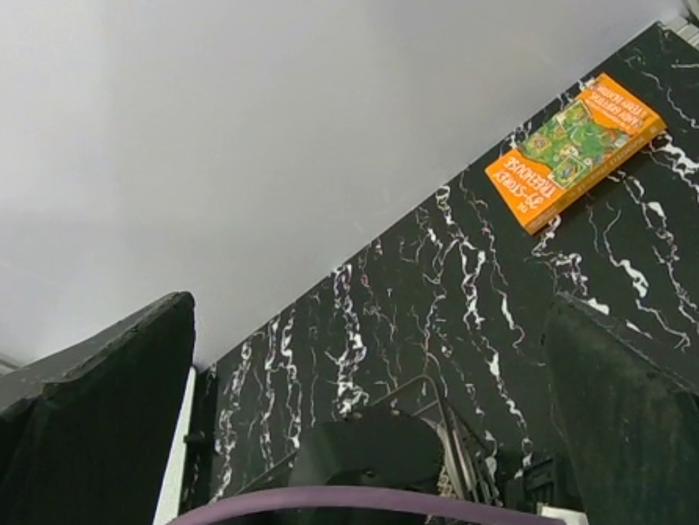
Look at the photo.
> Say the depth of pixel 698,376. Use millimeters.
91
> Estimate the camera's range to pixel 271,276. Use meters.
1.038
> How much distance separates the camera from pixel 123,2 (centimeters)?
71.7
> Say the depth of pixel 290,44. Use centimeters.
77.1
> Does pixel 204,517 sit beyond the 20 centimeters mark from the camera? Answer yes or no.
yes
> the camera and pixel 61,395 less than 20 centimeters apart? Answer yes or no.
yes
